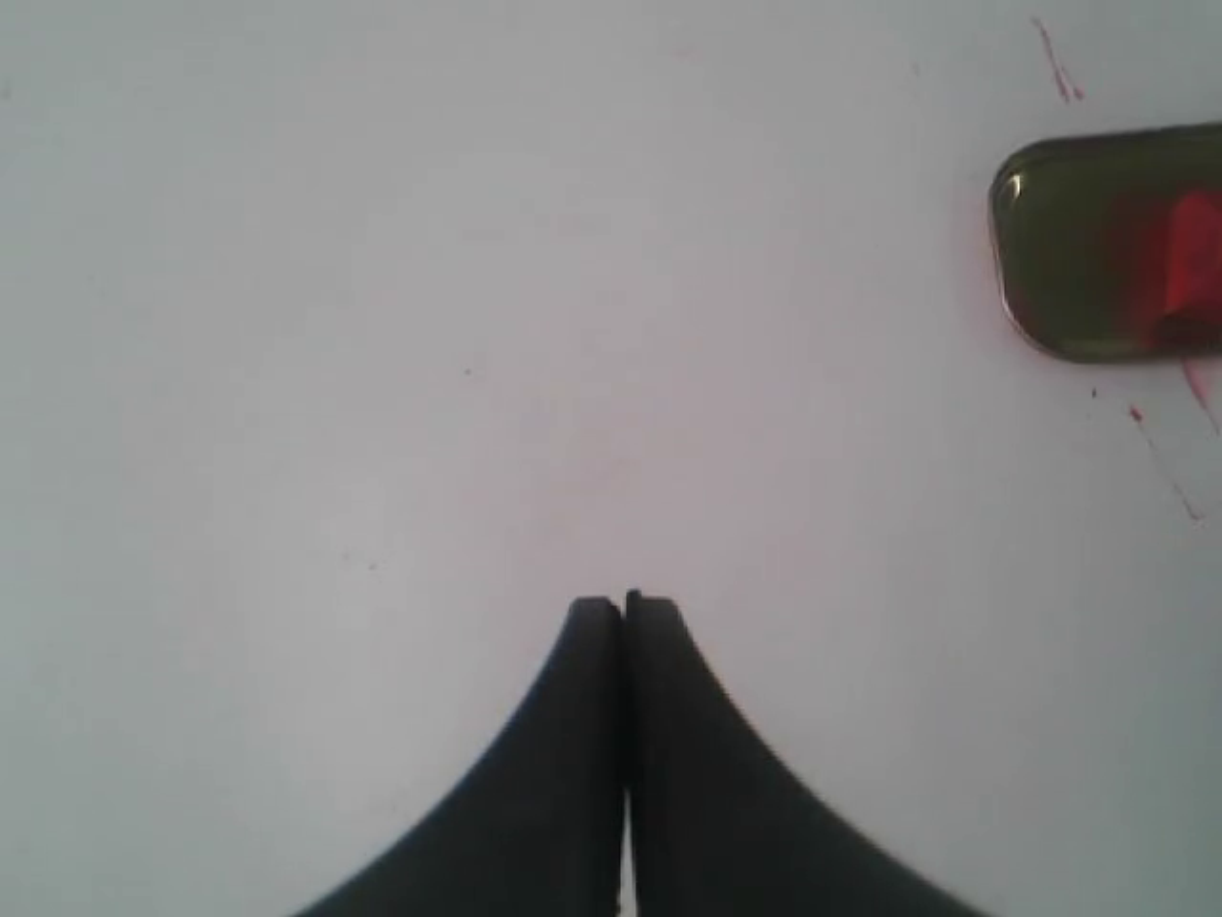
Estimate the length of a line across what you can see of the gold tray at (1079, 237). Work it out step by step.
Real size ≈ 8.5 cm
Opposite edges: (1101, 133), (1120, 362)
Size in the image = √((1120 − 1101)² + (362 − 133)²) = 230 px
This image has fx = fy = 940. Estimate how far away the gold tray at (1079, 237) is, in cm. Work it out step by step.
Depth = focal length × real size ÷ size in the image = 940 × 8.5 ÷ 230 = 34.7 cm
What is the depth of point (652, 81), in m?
0.371
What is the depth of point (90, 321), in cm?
35.8
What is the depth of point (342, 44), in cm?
38.7
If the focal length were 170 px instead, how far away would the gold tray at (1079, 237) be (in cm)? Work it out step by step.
Depth = focal length × real size ÷ size in the image = 170 × 8.5 ÷ 230 = 6.3 cm
